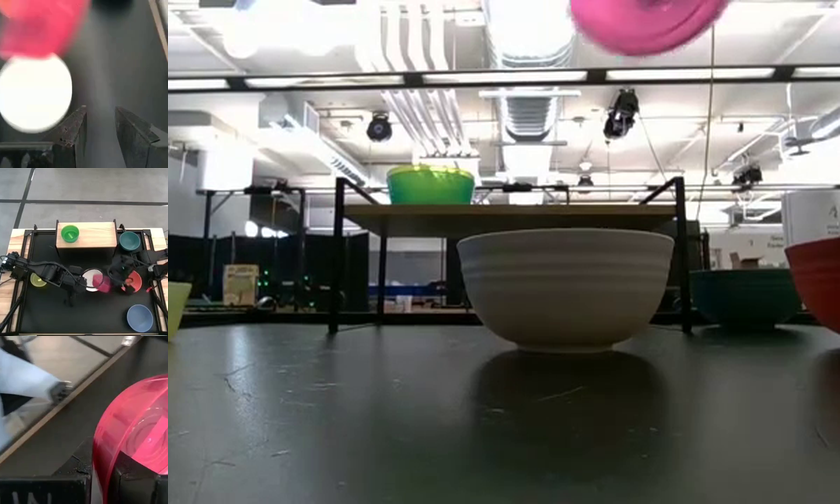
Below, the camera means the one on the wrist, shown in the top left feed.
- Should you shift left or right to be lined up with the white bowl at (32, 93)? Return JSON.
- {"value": "left"}
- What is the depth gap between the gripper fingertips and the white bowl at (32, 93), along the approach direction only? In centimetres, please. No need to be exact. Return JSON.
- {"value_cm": 19}
